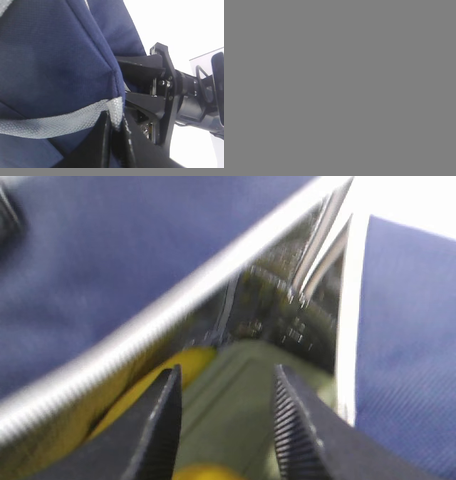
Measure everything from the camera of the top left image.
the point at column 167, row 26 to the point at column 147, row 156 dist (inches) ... 31.4
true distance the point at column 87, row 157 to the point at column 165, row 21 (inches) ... 30.7
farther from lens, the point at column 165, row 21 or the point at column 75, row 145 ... point at column 165, row 21
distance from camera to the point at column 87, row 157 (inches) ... 2.8
